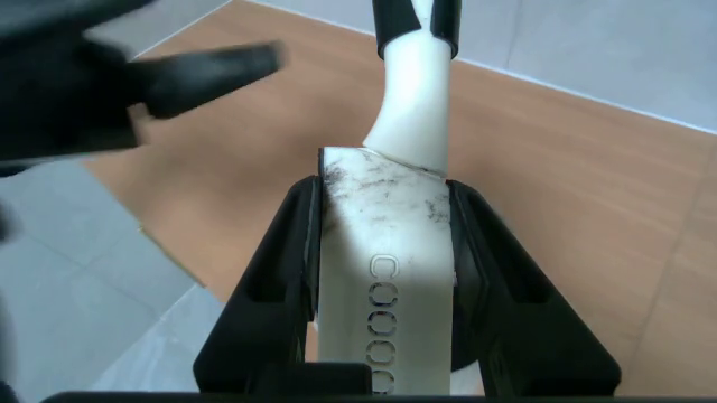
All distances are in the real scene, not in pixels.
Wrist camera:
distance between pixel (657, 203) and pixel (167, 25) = 106.3 cm
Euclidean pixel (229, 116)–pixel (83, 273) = 64.7 cm
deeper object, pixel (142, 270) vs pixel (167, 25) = pixel (142, 270)
